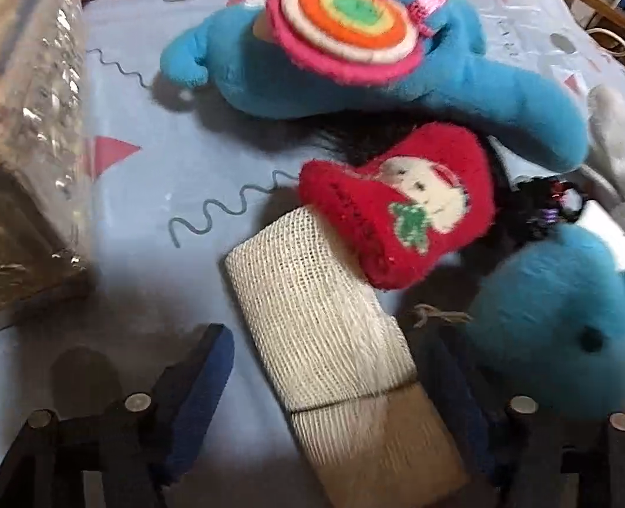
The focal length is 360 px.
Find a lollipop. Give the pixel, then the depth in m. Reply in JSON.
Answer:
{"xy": [350, 27], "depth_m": 0.103}

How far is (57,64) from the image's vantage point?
8.4cm

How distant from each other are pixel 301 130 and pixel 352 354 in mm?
114

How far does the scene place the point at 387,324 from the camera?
0.108 meters

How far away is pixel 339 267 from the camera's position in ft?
0.360

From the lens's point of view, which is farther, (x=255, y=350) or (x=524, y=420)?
(x=255, y=350)

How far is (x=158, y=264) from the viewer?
131 millimetres

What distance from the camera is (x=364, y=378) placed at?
10.4 centimetres

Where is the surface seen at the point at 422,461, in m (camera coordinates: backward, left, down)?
(-0.091, -0.032, 0.062)

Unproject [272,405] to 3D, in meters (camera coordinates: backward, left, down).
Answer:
(-0.117, 0.014, 0.052)

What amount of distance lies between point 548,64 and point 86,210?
1.234 feet

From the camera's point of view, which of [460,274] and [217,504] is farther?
[460,274]

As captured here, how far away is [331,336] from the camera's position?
107mm

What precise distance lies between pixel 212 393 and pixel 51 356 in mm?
71

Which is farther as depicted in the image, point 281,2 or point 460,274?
point 460,274

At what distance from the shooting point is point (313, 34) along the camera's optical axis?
10.0 centimetres

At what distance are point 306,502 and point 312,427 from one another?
3.0cm

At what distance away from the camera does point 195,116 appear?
0.164m
